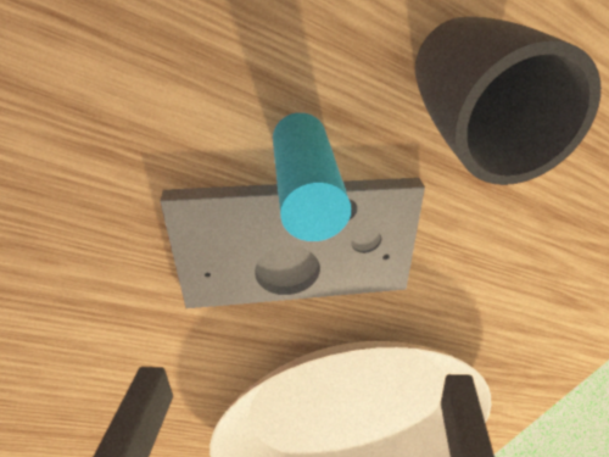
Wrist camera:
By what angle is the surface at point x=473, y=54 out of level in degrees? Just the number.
88

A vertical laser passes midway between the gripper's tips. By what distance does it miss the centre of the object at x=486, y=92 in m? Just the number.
0.113

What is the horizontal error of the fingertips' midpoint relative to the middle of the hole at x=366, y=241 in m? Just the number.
0.093

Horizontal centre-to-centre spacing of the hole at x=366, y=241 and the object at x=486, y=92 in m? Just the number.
0.125

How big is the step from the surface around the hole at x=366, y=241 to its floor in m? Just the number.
0.003

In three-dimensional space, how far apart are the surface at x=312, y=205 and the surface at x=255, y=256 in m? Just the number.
0.111

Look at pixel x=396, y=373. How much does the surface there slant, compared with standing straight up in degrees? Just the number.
90

